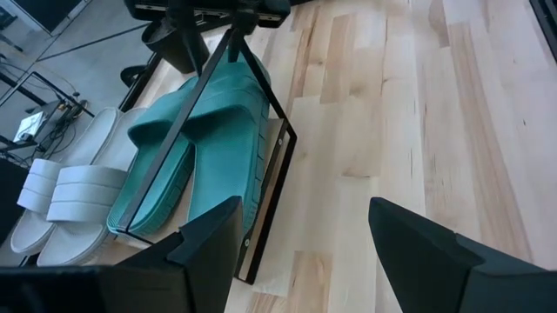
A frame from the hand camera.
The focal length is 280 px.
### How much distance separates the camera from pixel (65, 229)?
Roughly 34.4 centimeters.

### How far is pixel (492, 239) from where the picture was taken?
It's about 24.8 centimeters away.

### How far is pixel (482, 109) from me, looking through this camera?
Roughly 31.6 centimeters.

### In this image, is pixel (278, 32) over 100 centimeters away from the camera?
No.

